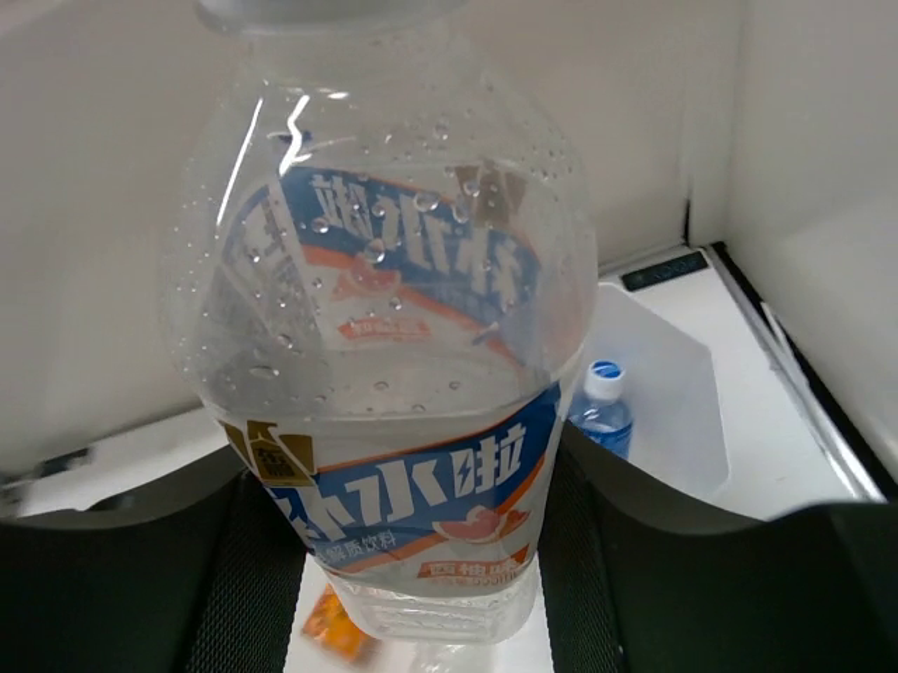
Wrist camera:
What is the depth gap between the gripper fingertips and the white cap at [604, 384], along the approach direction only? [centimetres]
About 20.0 cm
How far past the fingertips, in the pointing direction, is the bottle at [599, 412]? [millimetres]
About 187 mm
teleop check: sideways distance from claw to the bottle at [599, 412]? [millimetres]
Right 142 mm
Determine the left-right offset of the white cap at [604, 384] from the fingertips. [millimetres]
Right 142 mm
